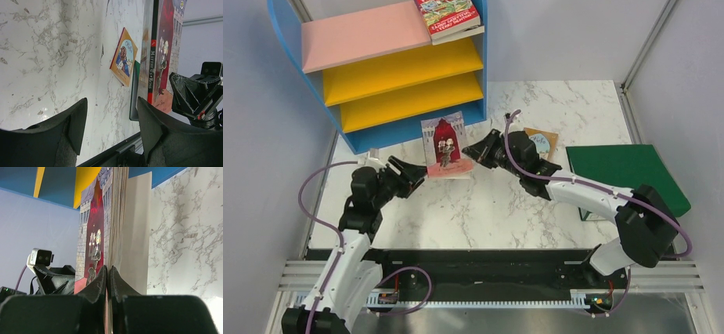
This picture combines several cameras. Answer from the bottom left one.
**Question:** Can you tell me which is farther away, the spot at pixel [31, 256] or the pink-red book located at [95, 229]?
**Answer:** spot at pixel [31, 256]

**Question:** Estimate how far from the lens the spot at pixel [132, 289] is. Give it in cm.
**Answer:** 8.6

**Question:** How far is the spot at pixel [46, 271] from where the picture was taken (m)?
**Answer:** 0.278

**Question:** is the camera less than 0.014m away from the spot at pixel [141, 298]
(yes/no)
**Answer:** No

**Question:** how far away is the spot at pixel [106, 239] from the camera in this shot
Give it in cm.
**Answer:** 14.3

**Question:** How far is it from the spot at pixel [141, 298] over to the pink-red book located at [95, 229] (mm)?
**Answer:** 151

